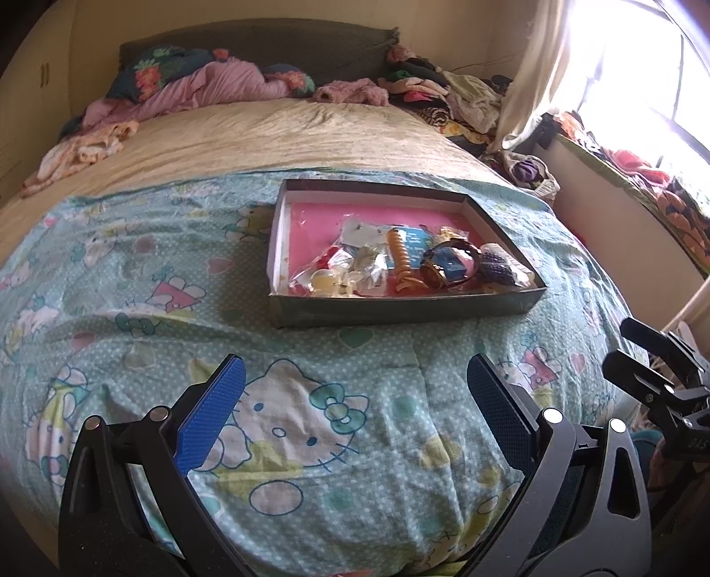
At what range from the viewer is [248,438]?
0.16 meters

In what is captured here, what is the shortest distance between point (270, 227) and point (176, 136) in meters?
0.66

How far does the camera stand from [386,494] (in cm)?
14.6

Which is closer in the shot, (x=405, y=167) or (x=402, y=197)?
(x=402, y=197)

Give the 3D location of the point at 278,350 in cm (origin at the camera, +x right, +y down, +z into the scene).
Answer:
(-6.2, 5.4, 21.0)

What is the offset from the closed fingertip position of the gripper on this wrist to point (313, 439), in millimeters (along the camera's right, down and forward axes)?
(-28, 74, 37)

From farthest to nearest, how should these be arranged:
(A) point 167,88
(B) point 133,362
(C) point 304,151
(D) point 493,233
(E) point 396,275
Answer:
1. (A) point 167,88
2. (C) point 304,151
3. (D) point 493,233
4. (E) point 396,275
5. (B) point 133,362

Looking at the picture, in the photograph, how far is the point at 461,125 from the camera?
1.48 meters

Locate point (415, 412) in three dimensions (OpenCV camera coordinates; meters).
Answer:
(0.047, 0.101, 0.194)

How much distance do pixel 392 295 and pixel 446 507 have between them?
0.20 metres

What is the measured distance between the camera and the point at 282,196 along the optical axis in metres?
0.34

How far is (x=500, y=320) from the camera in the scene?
280 mm

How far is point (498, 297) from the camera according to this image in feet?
0.81

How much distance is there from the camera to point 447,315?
0.25m

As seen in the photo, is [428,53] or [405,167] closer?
[405,167]

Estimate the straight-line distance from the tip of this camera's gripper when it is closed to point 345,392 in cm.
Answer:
8.4

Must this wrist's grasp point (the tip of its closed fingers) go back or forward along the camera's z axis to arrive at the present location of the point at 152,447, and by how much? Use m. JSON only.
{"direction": "back", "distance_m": 0.084}

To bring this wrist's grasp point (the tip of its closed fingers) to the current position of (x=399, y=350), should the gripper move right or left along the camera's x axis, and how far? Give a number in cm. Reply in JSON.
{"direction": "right", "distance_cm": 4.0}

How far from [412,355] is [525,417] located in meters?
0.17

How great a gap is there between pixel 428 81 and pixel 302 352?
5.932 ft

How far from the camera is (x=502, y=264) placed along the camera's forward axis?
259mm

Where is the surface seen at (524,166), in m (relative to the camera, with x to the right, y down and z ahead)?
(1.027, -0.708, 1.310)

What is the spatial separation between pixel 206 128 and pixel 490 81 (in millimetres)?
2091

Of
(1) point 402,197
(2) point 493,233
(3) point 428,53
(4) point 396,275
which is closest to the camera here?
(4) point 396,275

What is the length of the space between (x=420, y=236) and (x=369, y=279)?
141 millimetres

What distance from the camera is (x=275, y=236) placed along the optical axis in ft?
0.90

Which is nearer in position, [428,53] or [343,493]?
[343,493]
